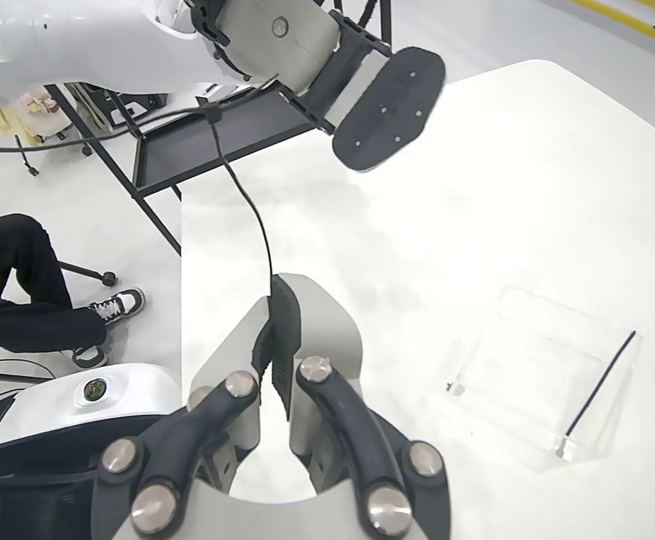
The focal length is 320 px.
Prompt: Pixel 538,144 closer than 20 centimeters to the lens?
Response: no

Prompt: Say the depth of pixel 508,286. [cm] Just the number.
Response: 31

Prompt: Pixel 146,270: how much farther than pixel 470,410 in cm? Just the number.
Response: 80

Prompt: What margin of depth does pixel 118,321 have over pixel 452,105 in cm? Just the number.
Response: 48

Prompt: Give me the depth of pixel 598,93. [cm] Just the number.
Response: 43

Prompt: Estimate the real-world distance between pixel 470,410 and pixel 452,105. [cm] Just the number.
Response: 40

